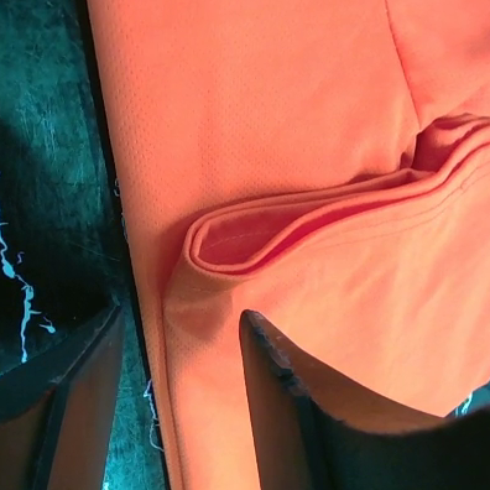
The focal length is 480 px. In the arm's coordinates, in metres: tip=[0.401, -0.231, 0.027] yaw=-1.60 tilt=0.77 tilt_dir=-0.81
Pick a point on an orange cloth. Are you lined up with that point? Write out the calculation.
Orange cloth: pixel (334, 133)
Going straight down, the gripper lands at: (177, 322)
Offset right in the picture ≈ 0.060 m
Offset up in the picture ≈ 0.055 m
Picture right, in the arm's axes = (cos(yaw), sin(yaw)) = (cos(-1.60), sin(-1.60)) = (-0.029, -1.000)
Picture up, in the arm's axes = (-sin(yaw), cos(yaw)) = (1.000, -0.029)
Move = offset right * picture right + offset up * picture up = 0.060 * (-0.029, -1.000) + 0.055 * (1.000, -0.029) = (0.053, -0.062) m
New position = tip + move = (0.401, -0.231) + (0.053, -0.062) = (0.454, -0.293) m
Distance to move = sqrt(0.053^2 + (-0.062)^2) = 0.082 m
Lined up (within 0.02 m)? 0.082 >= 0.02, so no
